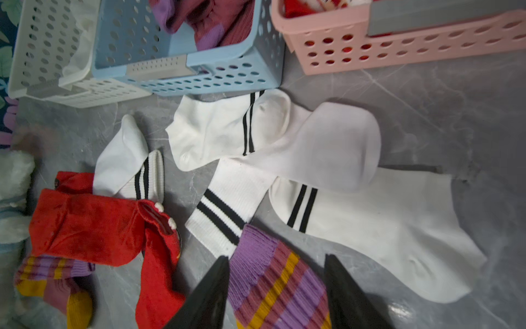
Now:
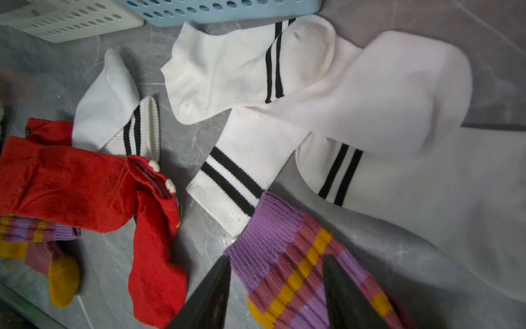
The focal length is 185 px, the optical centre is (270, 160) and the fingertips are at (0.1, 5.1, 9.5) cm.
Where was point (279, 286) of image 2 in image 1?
[257, 303]
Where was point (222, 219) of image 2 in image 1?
[213, 249]
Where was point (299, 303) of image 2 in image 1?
[274, 316]
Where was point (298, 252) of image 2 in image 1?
[273, 273]
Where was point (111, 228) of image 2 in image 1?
[123, 262]
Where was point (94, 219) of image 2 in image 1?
[108, 255]
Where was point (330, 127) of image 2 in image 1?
[291, 172]
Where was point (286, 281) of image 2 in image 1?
[264, 298]
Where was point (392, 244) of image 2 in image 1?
[345, 262]
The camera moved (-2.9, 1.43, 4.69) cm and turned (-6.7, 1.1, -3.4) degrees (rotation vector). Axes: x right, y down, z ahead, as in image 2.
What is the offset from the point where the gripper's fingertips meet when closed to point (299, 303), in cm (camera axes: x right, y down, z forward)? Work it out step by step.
Match in image 1: (274, 316)
Lens distortion: small
With the camera's turn undone = (274, 316) rotated by (6.7, -1.1, 3.4) degrees = (262, 282)
Parallax in x = 262 - 299 = -37 px
Pixels from centre = 262 - 270 = -8 px
Depth = (focal length * move right - pixels from centre * move ahead) / parallax = (185 * (-2.9) - (-8) * 4.69) / (-37) = (-536.5 - (-37.52)) / (-37) = -498.98 / (-37) = 13.5 cm
Right of the camera ≈ 2.1 cm
Down from the camera ≈ 9.8 cm
Offset = (right, down, depth) - fingertips = (2.1, 9.8, 13.5) - (0.1, 5.1, 9.5) = (2.0, 4.7, 4.0) cm
Is that point where the fingertips would close? no
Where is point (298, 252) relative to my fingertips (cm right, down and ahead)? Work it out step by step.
Match in image 1: (273, 273)
Lens distortion: small
With the camera's turn undone = (273, 273) rotated by (6.7, -1.1, 3.4) degrees = (264, 245)
Parallax in x = 264 - 298 = -34 px
Pixels from centre = 264 - 270 = -6 px
Depth = (focal length * move right - pixels from centre * move ahead) / parallax = (185 * (-2.9) - (-6) * 4.69) / (-34) = (-536.5 - (-28.14)) / (-34) = -508.36 / (-34) = 15.0 cm
Right of the camera ≈ 2.2 cm
Down from the camera ≈ 6.9 cm
Offset = (right, down, depth) - fingertips = (2.2, 6.9, 15.0) - (0.1, 5.1, 9.5) = (2.1, 1.8, 5.5) cm
Is that point where the fingertips would close? no
